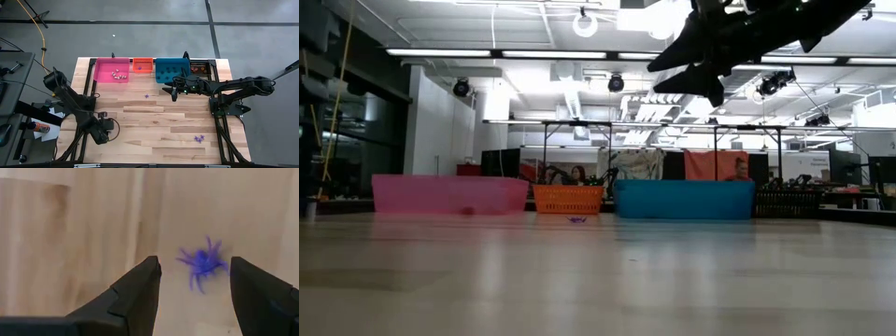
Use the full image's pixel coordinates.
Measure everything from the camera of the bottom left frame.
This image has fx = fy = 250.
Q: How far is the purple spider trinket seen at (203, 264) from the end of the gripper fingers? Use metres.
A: The fingertips are 0.044 m from the purple spider trinket seen at (203, 264).
